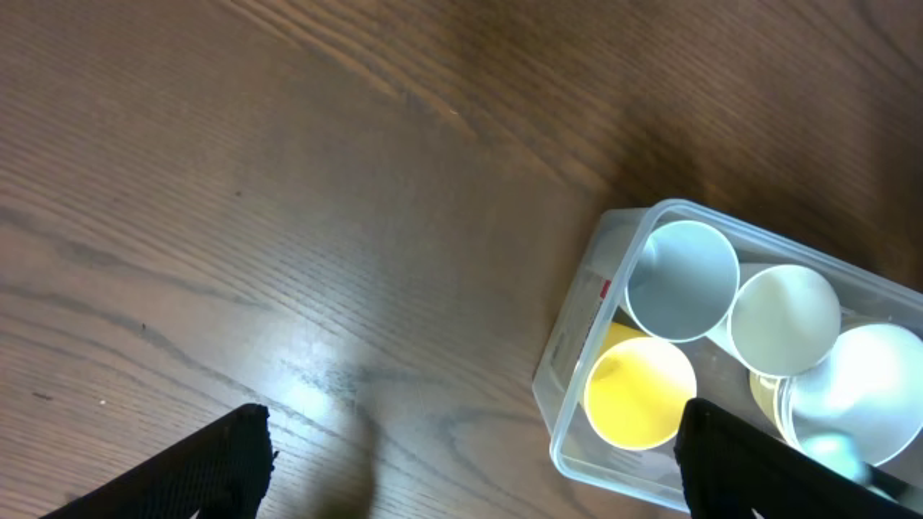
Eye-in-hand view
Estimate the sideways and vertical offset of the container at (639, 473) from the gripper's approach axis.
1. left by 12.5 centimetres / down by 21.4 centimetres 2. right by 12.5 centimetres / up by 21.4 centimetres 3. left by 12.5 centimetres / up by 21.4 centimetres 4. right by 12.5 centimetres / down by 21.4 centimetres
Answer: 4
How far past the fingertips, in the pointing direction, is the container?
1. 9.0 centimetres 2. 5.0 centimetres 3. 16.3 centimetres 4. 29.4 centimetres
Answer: 3
